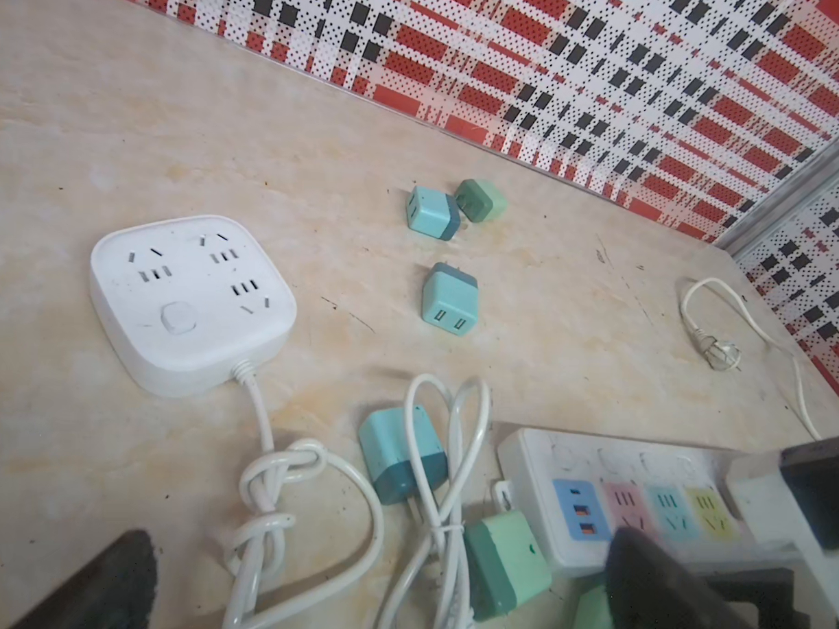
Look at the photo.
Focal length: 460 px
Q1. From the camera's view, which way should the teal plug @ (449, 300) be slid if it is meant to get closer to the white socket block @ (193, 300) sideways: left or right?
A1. left

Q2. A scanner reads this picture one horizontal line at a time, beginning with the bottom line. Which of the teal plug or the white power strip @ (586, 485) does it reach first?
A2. the white power strip

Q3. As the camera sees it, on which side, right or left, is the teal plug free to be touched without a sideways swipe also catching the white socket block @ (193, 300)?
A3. right

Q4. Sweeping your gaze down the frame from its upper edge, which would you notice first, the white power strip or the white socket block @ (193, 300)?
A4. the white socket block

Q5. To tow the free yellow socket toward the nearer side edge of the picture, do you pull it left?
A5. no

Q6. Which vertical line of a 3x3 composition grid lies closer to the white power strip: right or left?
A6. right

